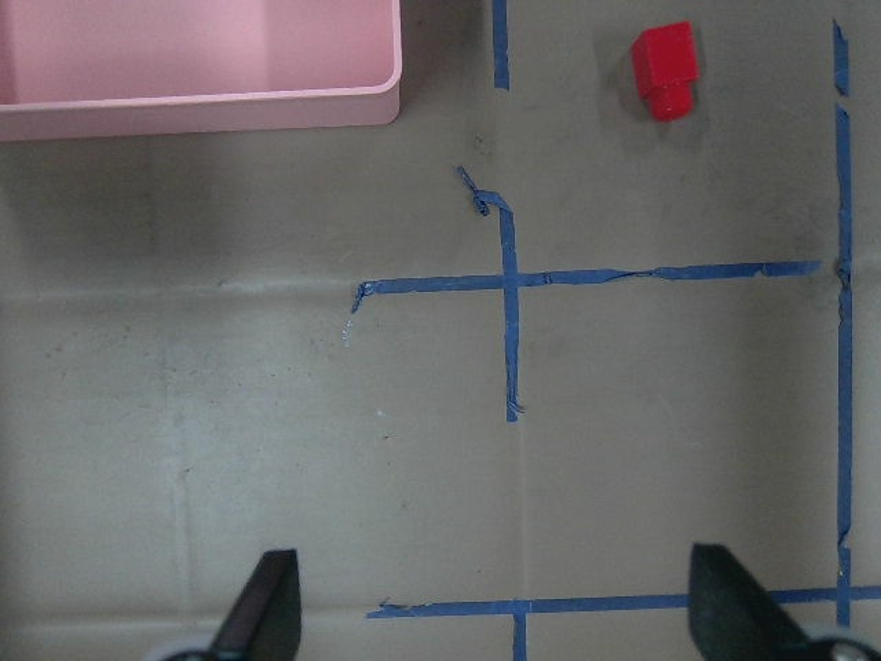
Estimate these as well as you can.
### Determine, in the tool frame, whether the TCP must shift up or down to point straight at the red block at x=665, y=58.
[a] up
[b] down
[a]

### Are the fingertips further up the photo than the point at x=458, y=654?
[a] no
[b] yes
[b]

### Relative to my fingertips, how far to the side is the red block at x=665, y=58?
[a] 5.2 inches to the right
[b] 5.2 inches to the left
[a]

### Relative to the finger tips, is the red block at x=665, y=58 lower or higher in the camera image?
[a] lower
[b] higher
[b]

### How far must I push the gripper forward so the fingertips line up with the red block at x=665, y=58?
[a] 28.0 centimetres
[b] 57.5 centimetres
[a]

